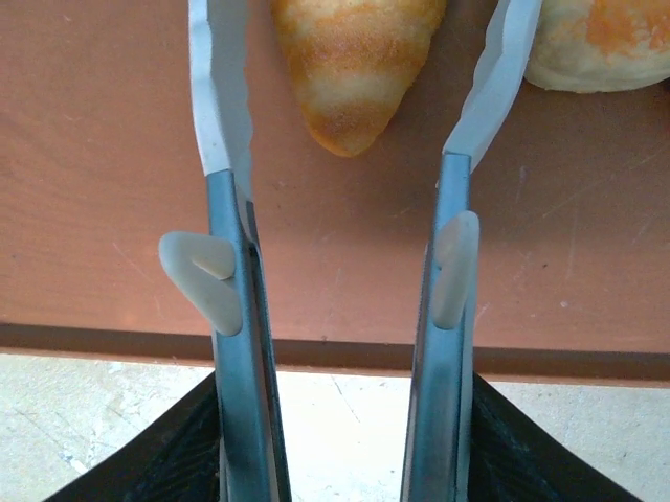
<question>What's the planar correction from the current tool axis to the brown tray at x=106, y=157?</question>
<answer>left: 10.3 cm, up: 2.6 cm</answer>
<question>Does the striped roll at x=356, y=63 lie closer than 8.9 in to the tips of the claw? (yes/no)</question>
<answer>yes</answer>
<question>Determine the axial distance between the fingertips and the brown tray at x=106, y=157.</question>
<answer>roughly 10.5 cm</answer>
